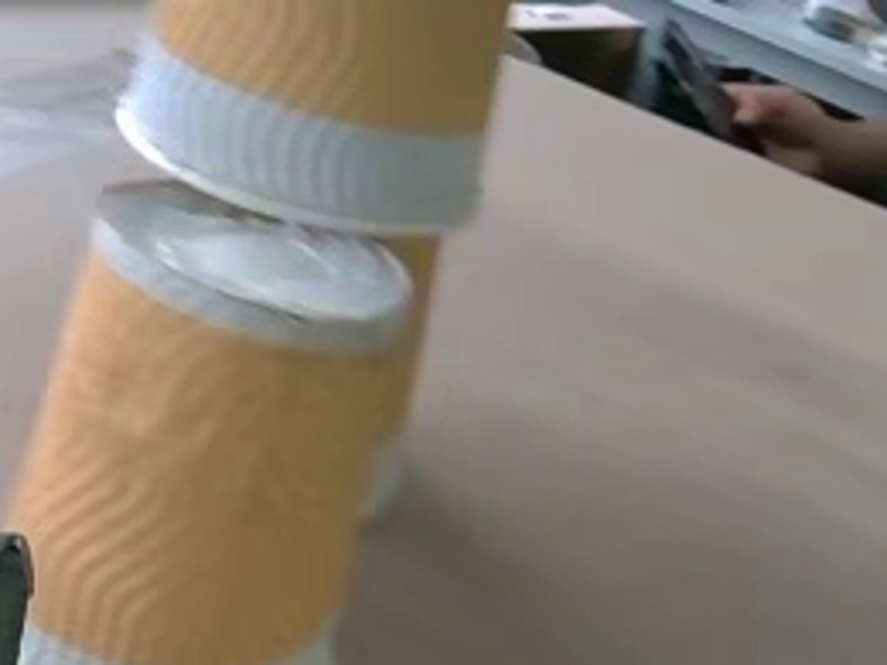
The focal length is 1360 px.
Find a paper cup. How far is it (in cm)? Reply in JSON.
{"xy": [189, 492], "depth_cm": 22.0}
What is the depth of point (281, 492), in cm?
22.9
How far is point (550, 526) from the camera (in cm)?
33.6
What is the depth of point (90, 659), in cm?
23.1
